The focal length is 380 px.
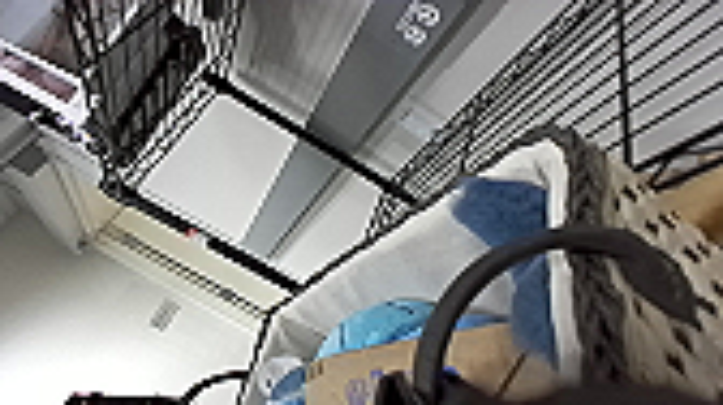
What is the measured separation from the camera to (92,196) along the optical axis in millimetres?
2070

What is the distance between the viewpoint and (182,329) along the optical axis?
2534 mm

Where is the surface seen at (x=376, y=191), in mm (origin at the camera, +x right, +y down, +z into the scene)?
(69, -38, 1009)

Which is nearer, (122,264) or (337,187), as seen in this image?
(337,187)

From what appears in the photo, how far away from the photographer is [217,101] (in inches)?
37.20

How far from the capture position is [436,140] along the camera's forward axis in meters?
0.770

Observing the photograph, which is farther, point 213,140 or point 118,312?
point 118,312

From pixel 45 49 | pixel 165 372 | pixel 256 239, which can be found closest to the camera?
pixel 45 49

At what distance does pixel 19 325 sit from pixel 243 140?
7.394ft

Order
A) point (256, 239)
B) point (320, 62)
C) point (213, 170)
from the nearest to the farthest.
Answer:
point (320, 62) → point (213, 170) → point (256, 239)

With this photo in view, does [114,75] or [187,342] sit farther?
[187,342]

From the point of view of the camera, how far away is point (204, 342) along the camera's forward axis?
254.9cm

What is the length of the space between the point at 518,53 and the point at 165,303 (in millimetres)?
2642

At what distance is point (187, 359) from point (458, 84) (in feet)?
8.298

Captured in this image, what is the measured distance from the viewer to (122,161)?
0.615 meters

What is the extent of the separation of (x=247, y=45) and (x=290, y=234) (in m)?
0.717

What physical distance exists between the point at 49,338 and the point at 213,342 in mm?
940

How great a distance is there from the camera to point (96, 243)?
2476 mm

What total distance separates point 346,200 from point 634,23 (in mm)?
736

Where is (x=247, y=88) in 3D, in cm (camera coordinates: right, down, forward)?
(-24.3, -27.6, 88.3)

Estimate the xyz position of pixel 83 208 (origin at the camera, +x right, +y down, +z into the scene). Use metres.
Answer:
(-1.468, 0.016, 2.059)

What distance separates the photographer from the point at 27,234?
7.900 ft

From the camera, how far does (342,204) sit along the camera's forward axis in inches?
43.54
